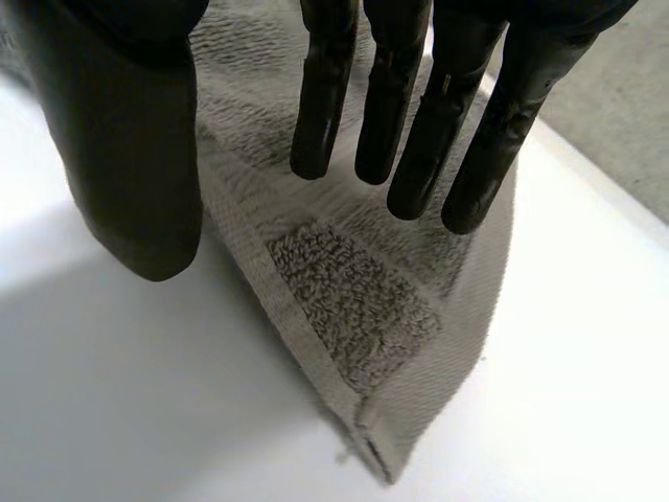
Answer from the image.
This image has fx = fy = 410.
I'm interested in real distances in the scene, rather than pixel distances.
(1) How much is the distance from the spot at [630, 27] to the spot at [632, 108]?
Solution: 0.098 m
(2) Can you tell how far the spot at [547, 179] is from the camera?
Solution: 0.374 m
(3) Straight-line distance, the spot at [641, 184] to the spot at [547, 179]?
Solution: 0.293 m
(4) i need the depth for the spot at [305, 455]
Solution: 0.141 m
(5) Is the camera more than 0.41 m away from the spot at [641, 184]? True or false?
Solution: true
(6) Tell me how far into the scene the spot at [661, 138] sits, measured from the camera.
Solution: 0.530 m
